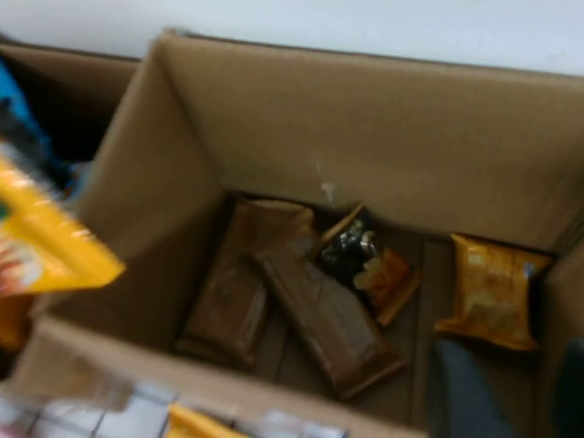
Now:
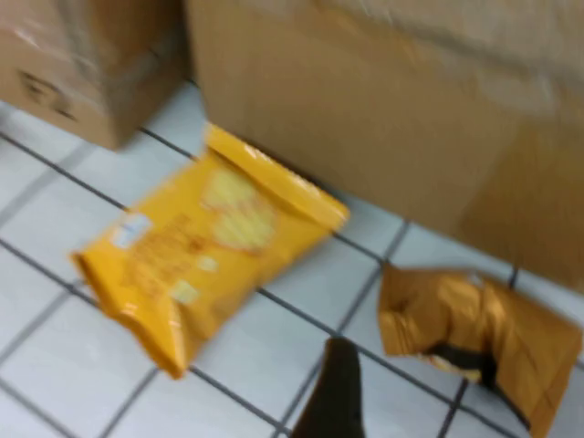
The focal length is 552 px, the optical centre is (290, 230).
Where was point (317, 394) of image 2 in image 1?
on the gripper
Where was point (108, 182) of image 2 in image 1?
out of view
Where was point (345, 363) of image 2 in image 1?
on the gripper
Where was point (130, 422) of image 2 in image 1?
out of view
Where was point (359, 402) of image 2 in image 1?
on the gripper
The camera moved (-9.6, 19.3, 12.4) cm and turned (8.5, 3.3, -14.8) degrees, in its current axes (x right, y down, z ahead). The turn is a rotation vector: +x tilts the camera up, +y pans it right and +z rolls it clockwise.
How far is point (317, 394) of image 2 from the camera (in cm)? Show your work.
Same point in image 1: it moves with the camera, so can't triangulate
Depth by eye ≈ 9.3 cm
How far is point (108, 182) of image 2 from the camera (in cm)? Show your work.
Same point in image 1: out of view, so can't triangulate
Depth by eye ≈ 24.7 cm
